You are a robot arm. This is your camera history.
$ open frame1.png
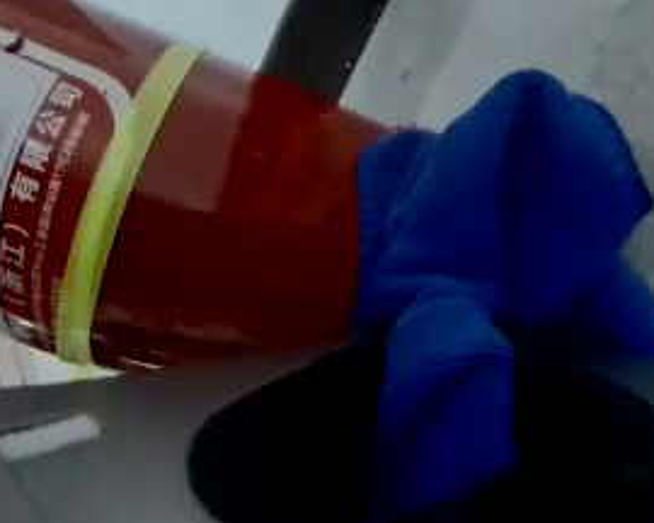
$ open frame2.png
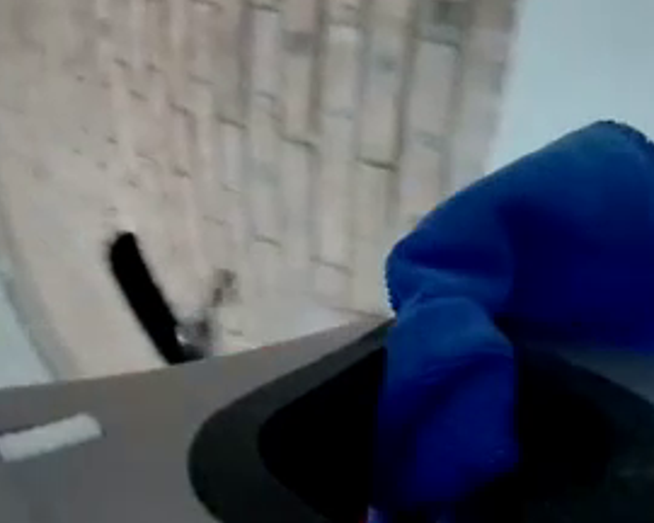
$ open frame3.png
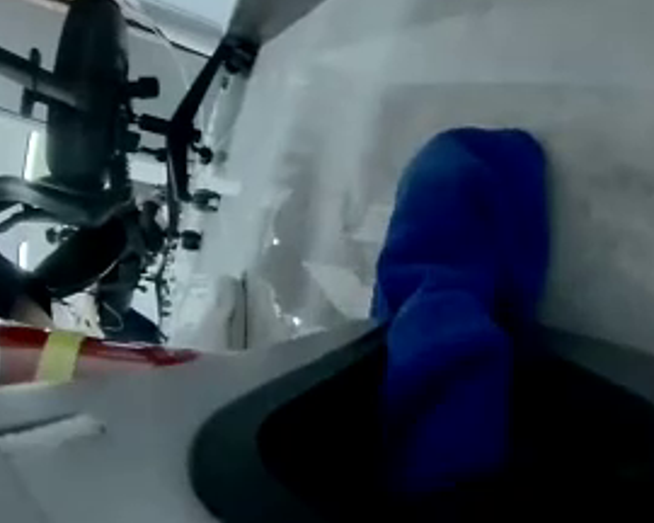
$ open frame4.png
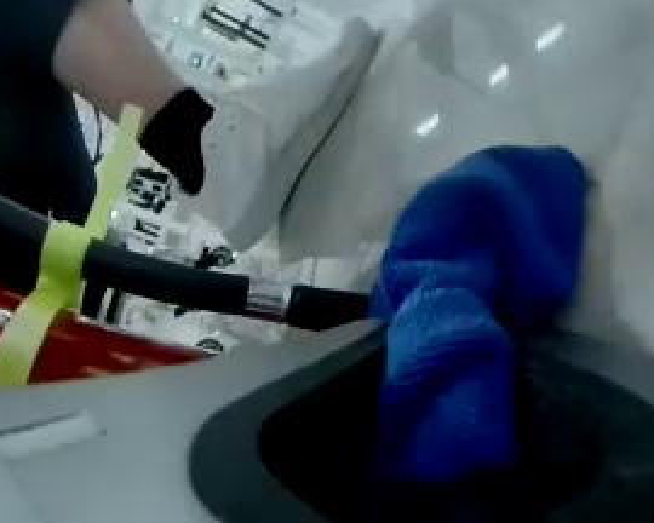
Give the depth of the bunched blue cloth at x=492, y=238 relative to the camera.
93 mm.
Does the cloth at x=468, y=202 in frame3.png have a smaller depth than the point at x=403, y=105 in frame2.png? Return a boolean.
True
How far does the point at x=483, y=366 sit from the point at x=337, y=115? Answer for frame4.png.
276 mm.
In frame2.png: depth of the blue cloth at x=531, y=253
91 mm.
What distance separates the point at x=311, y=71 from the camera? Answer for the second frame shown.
420 mm.
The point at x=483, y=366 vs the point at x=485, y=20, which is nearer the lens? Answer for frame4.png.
The point at x=483, y=366.
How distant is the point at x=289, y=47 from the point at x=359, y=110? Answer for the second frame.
123 mm.
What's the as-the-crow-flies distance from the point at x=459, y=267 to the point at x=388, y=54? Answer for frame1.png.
249 mm.
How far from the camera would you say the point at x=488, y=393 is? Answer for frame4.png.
82 mm.
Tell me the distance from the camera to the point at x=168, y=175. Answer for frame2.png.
662 mm.
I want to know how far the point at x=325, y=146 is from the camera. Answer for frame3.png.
264 mm.
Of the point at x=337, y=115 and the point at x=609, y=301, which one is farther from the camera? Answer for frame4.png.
The point at x=337, y=115.
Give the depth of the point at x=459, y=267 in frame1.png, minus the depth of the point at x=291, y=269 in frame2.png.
-535 mm.
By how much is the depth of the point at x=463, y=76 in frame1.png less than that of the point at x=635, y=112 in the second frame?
85 mm.
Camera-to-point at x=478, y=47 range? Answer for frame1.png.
143 mm.
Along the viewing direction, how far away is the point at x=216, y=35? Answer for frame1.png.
340 mm.
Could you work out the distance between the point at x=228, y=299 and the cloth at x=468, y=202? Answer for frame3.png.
354 mm.
